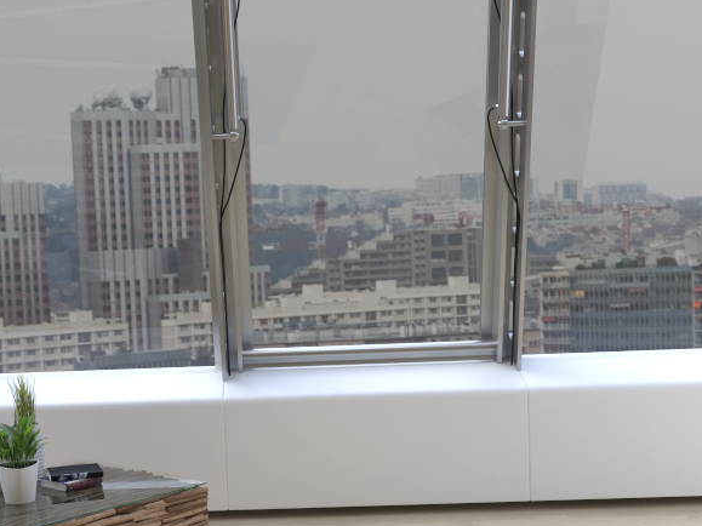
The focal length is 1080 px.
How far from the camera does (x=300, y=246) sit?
227 inches

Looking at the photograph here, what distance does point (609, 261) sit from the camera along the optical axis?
5898 millimetres

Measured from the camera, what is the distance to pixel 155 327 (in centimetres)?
584

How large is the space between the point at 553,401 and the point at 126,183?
2.46 metres

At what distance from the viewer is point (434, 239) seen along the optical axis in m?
5.79

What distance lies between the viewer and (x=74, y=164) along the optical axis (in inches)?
218

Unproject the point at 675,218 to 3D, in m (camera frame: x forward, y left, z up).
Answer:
(5.85, -1.69, 0.23)

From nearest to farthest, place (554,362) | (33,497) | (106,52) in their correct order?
(33,497) → (106,52) → (554,362)

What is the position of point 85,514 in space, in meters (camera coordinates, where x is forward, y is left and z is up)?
(3.97, 1.01, -0.95)

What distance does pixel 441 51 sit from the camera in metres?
5.50

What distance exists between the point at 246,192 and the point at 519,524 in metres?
2.17

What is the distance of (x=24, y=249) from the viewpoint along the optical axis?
566 centimetres

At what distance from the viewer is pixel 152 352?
5885 millimetres

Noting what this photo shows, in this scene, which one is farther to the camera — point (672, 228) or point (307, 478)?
point (672, 228)

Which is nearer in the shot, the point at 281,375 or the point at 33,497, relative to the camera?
the point at 33,497

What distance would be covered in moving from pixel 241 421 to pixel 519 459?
1.42 metres

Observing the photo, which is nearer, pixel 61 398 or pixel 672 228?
pixel 61 398

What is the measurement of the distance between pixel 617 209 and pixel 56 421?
10.2ft

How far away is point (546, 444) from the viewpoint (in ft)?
18.1

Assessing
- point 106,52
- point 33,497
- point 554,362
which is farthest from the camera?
point 554,362

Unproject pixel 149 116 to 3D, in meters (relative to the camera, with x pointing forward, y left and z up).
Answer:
(5.49, 1.03, 0.75)

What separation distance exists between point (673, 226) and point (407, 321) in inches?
57.9

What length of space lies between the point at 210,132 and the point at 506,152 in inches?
57.6
